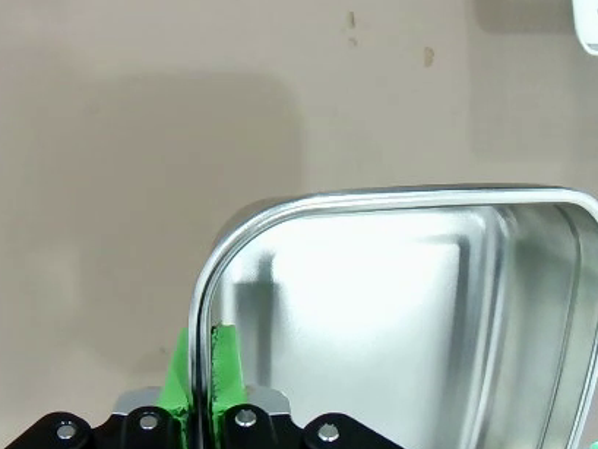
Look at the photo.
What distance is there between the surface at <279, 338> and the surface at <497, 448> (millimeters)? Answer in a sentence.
The distance of the surface at <279, 338> from the surface at <497, 448> is about 114 millimetres.
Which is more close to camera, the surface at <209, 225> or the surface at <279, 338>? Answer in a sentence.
Comparing how far the surface at <209, 225> and the surface at <279, 338> are from the camera, the nearer is the surface at <279, 338>.
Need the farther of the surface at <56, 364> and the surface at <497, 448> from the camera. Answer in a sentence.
For the surface at <56, 364> versus the surface at <497, 448>, the deeper object is the surface at <56, 364>.
